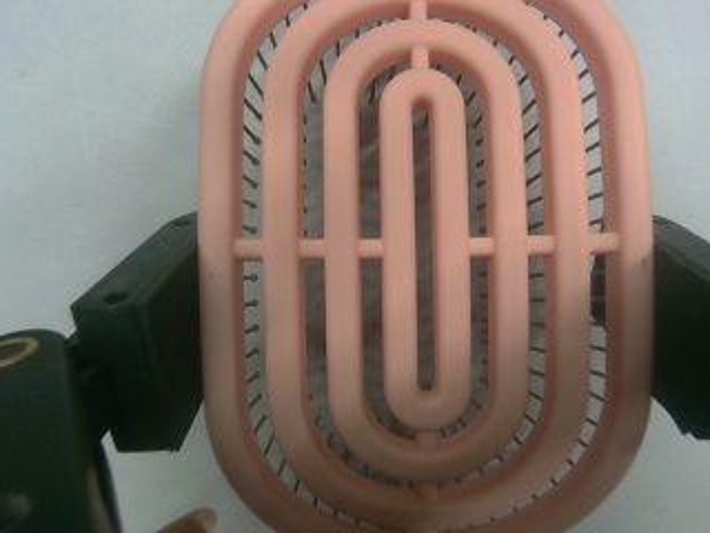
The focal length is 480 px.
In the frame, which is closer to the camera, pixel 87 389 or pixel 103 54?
pixel 87 389

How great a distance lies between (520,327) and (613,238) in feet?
0.065

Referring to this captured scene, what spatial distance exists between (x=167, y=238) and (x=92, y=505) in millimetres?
46

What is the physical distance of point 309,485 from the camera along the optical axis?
0.077 m

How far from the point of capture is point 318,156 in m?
0.108

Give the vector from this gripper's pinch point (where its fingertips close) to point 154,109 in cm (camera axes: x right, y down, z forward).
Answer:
(-6.2, -3.3, 1.3)

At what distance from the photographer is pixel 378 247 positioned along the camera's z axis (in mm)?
76

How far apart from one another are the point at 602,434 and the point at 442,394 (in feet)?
0.089

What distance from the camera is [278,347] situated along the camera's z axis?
2.97 inches

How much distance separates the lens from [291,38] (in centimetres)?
7.8

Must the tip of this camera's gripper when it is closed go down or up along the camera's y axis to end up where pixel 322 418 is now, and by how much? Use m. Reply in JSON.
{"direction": "down", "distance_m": 0.038}

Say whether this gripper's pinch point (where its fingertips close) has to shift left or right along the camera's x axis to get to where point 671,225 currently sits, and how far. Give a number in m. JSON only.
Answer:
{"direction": "right", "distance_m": 0.043}

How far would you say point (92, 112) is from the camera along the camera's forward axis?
0.399 ft

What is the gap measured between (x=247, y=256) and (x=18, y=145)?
0.281 ft

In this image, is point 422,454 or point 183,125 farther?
point 183,125

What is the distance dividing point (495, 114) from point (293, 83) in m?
0.033

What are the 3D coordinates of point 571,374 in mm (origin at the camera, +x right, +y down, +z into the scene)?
(34, 17, 73)

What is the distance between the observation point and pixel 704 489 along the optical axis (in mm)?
106

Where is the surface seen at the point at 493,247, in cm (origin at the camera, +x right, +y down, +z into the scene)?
(2.2, -0.3, 7.4)

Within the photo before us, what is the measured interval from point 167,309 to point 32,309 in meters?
0.072

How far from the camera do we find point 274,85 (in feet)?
0.254

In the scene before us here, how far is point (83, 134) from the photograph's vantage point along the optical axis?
12.2 cm

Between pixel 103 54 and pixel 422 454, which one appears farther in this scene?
pixel 103 54

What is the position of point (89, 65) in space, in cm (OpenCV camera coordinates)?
(-6.4, -4.9, 12.2)

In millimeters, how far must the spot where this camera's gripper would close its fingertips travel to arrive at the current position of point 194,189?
55
